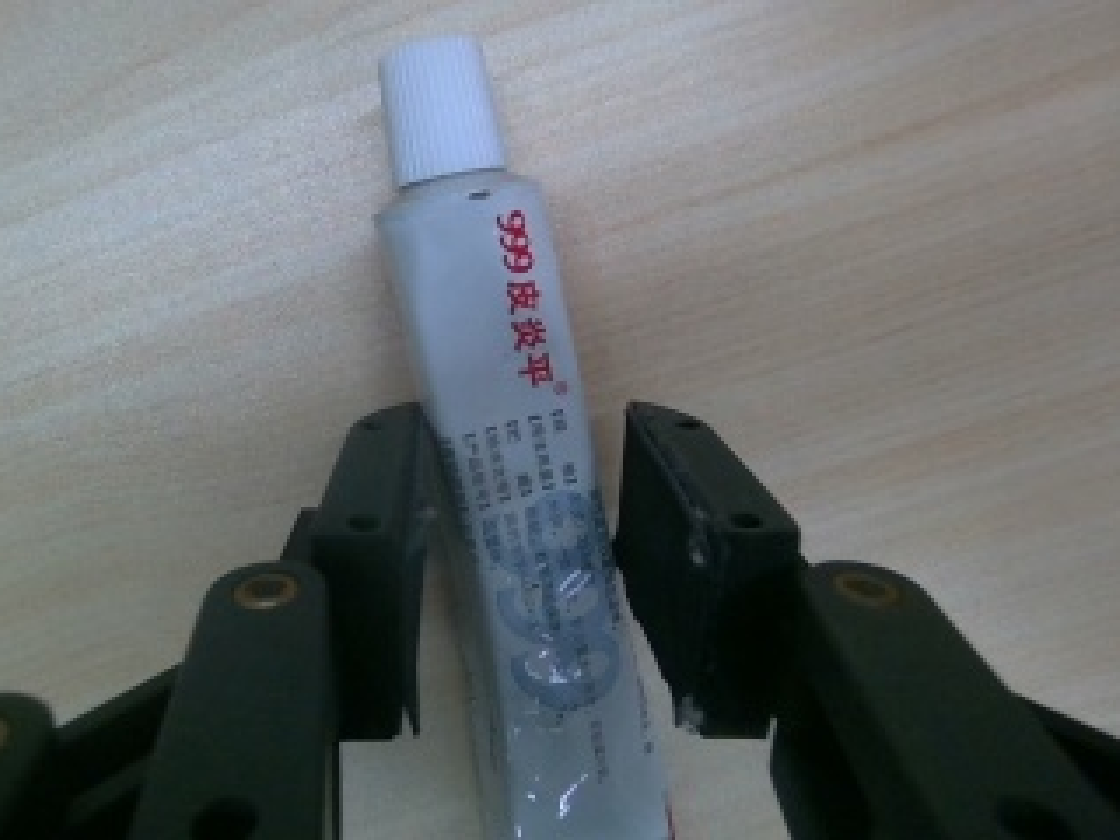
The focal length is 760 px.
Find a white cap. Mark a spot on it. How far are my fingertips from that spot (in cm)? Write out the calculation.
Where the fingertips would meet: pixel (516, 470), depth ≈ 11.4 cm
White cap: pixel (432, 78), depth ≈ 9.2 cm
Ahead = object depth - fingertip depth = 9.2 - 11.4 = -2.2 cm
Right of the fingertips ≈ -1.2 cm
Down from the fingertips ≈ -4.9 cm
Distance = √(ahead² + right² + down²) = √((-2.2)² + (-1.2)² + (-4.9)²) = 5.5 cm
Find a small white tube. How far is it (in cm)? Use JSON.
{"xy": [568, 754], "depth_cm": 10.5}
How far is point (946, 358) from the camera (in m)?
0.116
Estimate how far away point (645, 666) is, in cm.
11.5
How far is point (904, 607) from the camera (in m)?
0.065
